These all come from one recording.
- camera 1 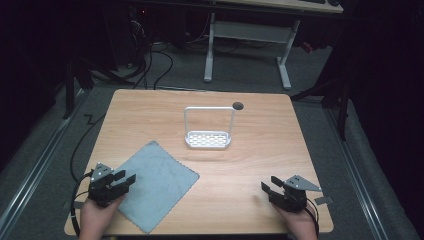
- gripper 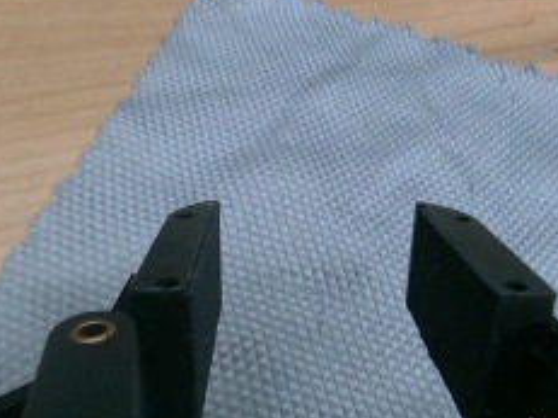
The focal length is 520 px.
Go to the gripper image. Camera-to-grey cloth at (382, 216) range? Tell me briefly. About 6.5 inches.
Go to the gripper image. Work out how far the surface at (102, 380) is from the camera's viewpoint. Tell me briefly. Roughly 2.4 inches from the viewpoint.
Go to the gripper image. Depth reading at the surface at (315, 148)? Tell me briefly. About 7.0 inches from the camera.
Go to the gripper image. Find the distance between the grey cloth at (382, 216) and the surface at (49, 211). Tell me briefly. Around 4.0 inches, point to point.
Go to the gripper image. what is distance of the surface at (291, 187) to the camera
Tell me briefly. It's roughly 6.5 inches from the lens.
